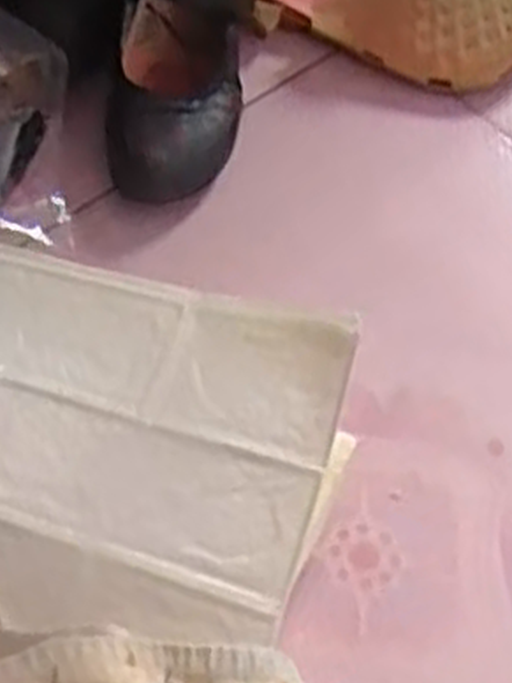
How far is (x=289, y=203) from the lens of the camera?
785 mm

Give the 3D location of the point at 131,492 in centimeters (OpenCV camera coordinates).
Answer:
(-6.6, 7.9, 60.5)

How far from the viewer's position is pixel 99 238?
2.460 ft

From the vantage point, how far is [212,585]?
595 mm

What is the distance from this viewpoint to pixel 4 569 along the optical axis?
589 mm

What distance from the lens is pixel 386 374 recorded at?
2.359ft

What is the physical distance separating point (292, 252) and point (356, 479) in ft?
0.564

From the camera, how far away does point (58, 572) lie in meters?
0.589

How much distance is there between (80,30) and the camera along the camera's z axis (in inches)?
31.85

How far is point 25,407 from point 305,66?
358mm

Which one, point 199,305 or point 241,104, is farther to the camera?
point 241,104

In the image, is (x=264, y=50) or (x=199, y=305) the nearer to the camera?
(x=199, y=305)

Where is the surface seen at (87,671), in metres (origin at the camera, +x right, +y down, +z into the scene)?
(-0.081, 0.159, 0.545)

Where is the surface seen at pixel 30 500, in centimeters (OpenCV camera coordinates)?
(-12.0, 8.4, 60.5)

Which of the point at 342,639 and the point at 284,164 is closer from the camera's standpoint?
the point at 342,639

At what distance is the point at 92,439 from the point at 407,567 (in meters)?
0.191

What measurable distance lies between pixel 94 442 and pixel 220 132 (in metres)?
0.269

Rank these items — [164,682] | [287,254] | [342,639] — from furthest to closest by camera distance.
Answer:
[287,254], [342,639], [164,682]

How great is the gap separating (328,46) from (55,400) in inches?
14.25

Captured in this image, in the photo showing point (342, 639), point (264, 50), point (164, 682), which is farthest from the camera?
point (264, 50)

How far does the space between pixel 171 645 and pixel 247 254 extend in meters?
0.279

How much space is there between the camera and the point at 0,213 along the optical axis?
2.434ft

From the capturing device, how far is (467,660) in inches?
24.49
